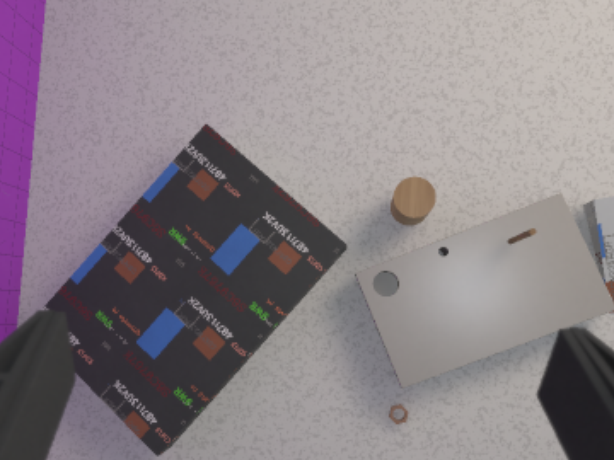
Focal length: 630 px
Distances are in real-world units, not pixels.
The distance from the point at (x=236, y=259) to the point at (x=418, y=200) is 14.1 cm.
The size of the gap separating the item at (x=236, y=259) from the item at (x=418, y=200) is 4.4 cm.
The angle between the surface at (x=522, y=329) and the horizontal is 0°.
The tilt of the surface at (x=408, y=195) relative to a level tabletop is 0°.
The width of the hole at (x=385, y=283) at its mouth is 1.9 cm.
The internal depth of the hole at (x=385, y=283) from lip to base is 1.4 cm.
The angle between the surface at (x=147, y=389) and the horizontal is 0°.
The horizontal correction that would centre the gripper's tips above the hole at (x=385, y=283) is 4.0 cm.
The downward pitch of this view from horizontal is 82°.
